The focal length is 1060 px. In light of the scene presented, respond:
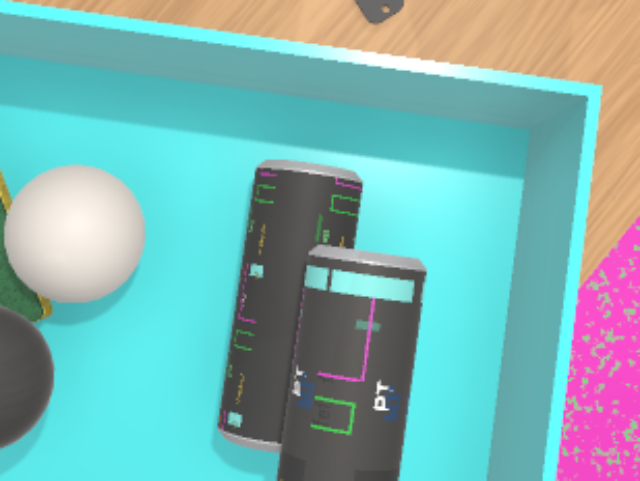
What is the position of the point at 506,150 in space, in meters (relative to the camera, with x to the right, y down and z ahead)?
(0.097, -0.047, 0.546)

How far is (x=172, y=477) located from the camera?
54.3 cm

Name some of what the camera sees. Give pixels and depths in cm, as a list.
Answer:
- ball (75, 233): 47.8 cm

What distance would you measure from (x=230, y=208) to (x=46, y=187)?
9.9 centimetres

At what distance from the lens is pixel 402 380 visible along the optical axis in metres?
0.459

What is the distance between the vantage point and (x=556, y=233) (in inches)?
18.00

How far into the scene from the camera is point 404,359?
45.9cm

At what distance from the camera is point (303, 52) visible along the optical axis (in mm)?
429

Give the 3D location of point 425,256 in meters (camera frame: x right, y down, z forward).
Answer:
(0.054, 0.008, 0.545)

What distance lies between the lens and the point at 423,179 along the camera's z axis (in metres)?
0.546

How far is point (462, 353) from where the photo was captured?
545mm

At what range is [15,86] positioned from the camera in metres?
0.545
